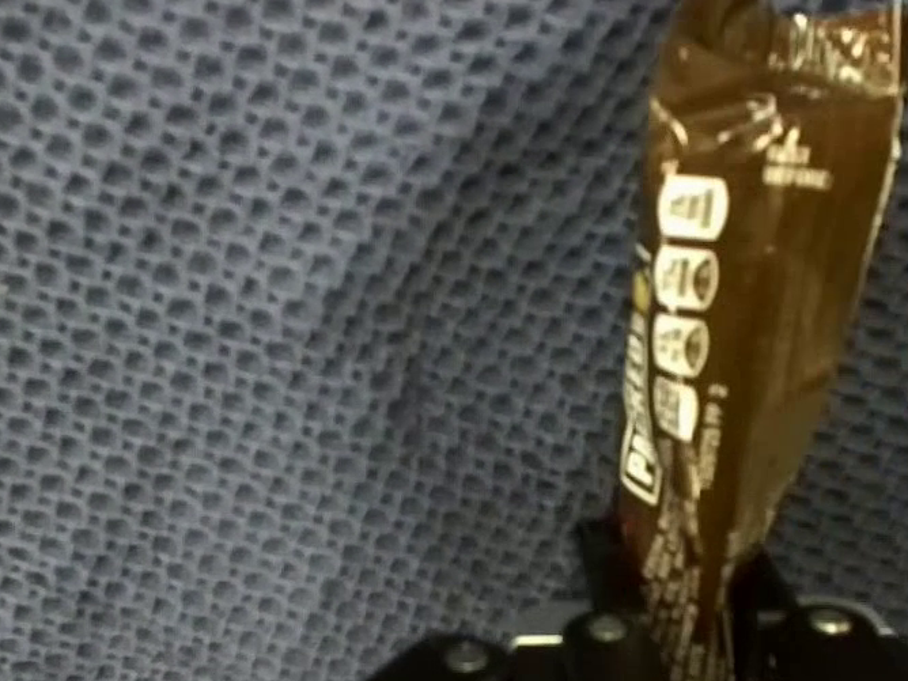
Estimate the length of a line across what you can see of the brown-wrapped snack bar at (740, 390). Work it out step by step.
Physical span ≈ 2.6 cm
Edges: (624, 372), (824, 404)
Span in pixels = √((824 − 624)² + (404 − 372)²) = 203 px
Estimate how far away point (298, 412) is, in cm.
15.9
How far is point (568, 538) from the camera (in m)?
0.17
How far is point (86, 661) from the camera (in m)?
0.18
